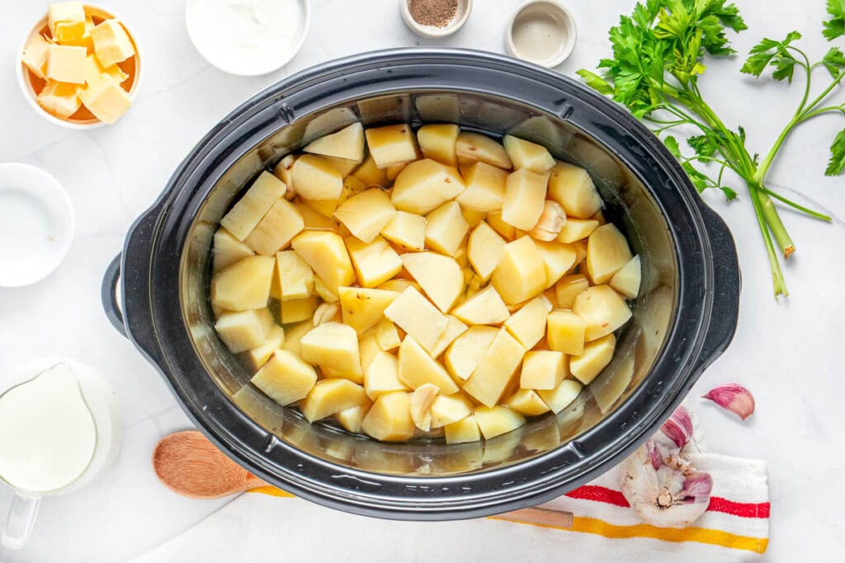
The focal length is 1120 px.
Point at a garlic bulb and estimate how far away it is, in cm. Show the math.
Location: (666, 478)
Opposite edges: (666, 526), (678, 408)
Size in the image = sqrt((678 - 666)^2 + (526 - 408)^2) = 119 px
True size ≈ 8.2 cm
Distance = focal length * true size / size in the image = 1120 * 8.2 / 119 = 77.2 cm
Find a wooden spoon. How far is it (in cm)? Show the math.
Location: (227, 478)
Opposite edges: (153, 461), (568, 522)
Size in the image = sqrt((568 - 153)^2 + (522 - 461)^2) = 419 px
True size ≈ 28.8 cm
Distance = focal length * true size / size in the image = 1120 * 28.8 / 419 = 77.0 cm
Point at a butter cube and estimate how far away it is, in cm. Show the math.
Location: (106, 100)
Opposite edges: (85, 90), (126, 110)
Size in the image = sqrt((126 - 85)^2 + (110 - 90)^2) = 46 px
True size ≈ 3.0 cm
Distance = focal length * true size / size in the image = 1120 * 3.0 / 46 = 73.0 cm
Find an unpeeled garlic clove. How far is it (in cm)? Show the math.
Location: (733, 399)
Opposite edges: (710, 391), (752, 407)
Size in the image = sqrt((752 - 710)^2 + (407 - 391)^2) = 45 px
True size ≈ 3.2 cm
Distance = focal length * true size / size in the image = 1120 * 3.2 / 45 = 79.6 cm
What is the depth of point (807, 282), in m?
0.79
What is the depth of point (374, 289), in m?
0.71
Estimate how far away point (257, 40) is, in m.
0.75
